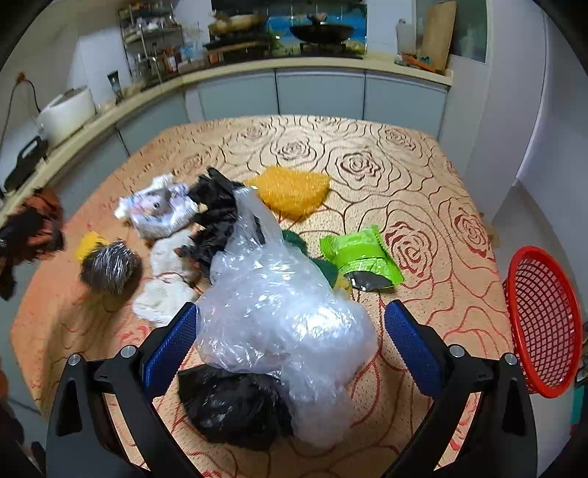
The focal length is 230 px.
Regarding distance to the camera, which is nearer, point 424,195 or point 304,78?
point 424,195

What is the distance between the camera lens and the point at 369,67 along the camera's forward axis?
654 mm

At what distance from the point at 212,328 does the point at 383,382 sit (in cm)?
11.3

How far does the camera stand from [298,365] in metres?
0.09

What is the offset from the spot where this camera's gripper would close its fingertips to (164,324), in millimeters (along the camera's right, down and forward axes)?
(-89, 20, 1)

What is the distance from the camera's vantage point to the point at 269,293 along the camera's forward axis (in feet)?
0.33

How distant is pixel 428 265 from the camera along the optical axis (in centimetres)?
17.5

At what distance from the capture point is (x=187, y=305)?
3.99 inches

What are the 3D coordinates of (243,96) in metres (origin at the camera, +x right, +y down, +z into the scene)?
(-0.208, -0.626, 0.813)

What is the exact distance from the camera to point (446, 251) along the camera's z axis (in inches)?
7.16

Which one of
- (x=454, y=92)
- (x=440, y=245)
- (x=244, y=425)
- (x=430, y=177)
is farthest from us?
(x=454, y=92)

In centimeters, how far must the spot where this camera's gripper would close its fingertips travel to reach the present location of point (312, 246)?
7.8

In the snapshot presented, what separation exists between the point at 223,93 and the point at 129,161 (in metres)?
0.63

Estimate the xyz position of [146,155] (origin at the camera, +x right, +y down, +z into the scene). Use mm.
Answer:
(-309, -183, 384)

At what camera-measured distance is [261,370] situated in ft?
0.30

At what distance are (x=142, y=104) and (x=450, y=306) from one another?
950mm

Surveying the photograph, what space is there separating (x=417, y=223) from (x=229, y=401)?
0.729 ft

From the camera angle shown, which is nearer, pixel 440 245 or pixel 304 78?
pixel 440 245

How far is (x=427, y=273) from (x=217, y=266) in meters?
0.17

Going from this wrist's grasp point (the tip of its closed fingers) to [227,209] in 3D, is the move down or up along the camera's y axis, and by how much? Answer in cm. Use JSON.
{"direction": "up", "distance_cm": 5.9}

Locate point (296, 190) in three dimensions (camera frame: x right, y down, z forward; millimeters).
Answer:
(4, -50, 220)

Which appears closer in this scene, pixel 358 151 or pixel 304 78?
pixel 358 151

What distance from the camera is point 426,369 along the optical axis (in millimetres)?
64

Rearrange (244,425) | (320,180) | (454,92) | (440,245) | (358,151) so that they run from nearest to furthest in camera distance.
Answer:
(244,425), (440,245), (320,180), (358,151), (454,92)

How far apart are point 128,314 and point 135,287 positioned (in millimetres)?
29

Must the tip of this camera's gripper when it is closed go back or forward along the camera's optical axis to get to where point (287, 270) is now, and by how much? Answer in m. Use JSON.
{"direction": "back", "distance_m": 0.023}

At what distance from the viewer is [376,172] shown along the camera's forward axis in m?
0.27
